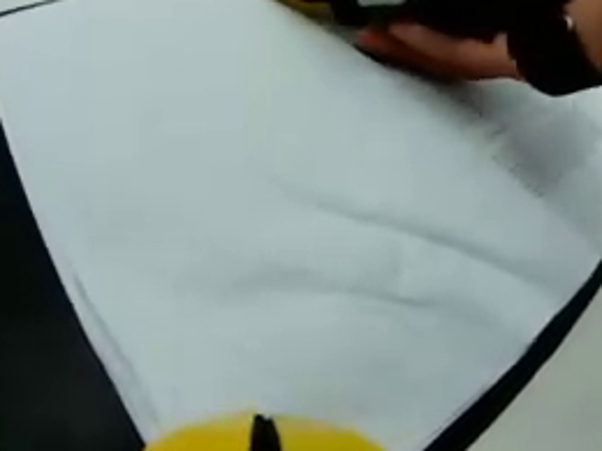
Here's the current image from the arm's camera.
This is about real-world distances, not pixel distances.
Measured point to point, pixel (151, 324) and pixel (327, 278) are 5.8 centimeters apart.
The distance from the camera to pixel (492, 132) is 24.0 centimeters.
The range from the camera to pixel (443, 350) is 14.9 centimeters.
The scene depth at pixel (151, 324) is 13.7 centimeters.
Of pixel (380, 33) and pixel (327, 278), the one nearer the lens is pixel (327, 278).
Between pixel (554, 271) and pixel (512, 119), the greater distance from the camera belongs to pixel (512, 119).
